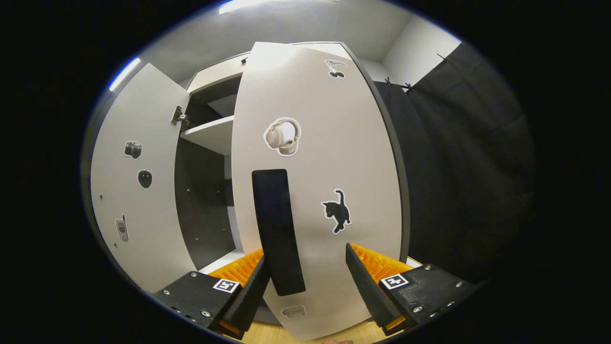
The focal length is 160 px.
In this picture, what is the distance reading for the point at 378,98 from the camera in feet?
0.845

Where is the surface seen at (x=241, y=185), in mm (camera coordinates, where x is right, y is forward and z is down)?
(-91, 201, 15)

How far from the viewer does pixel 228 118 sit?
0.985ft

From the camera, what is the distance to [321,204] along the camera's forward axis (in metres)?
0.212

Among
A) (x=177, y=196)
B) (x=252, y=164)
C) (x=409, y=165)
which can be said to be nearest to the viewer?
(x=252, y=164)

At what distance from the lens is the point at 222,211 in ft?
1.716

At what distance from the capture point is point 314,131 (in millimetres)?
226

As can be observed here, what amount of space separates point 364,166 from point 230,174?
55.4 cm

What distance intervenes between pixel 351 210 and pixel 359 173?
66mm

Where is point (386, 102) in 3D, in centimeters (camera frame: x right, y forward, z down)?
(51.5, 77.1, -52.8)

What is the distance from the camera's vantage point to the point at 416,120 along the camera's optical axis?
73.8 centimetres

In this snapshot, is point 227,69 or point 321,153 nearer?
point 321,153

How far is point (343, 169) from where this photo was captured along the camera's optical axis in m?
0.223

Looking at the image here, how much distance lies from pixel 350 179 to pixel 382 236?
126mm

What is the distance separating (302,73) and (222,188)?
547mm

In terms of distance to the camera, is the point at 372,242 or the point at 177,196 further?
the point at 177,196

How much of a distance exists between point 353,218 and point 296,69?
0.339 metres

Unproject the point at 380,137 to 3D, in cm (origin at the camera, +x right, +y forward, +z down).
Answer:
(13.1, 23.9, -7.5)

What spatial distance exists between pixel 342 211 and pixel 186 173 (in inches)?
16.39

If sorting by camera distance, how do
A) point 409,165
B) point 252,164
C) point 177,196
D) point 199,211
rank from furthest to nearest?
point 409,165
point 199,211
point 177,196
point 252,164

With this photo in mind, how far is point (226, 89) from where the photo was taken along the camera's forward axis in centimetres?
35.5

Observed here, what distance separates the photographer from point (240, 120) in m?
0.216

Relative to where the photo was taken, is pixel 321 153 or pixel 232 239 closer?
pixel 321 153
